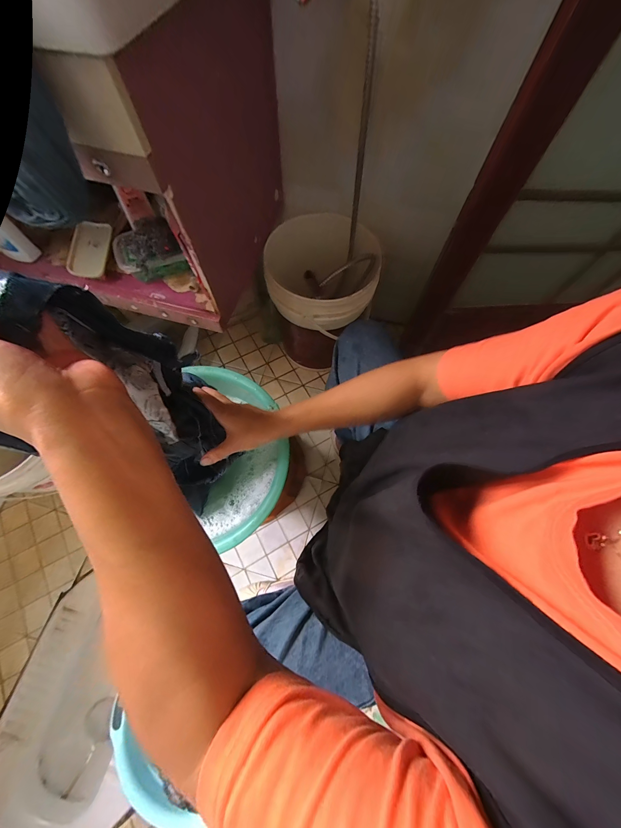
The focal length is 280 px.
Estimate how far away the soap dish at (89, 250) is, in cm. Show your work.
Edges: (96, 222), (82, 278)
Real size ≈ 12.2 cm
Size in the image = √((96 − 82)² + (278 − 222)²) = 58 px
Distance from the camera = focal length × real size / size in the image = 280 × 12.2 / 58 = 58.9 cm
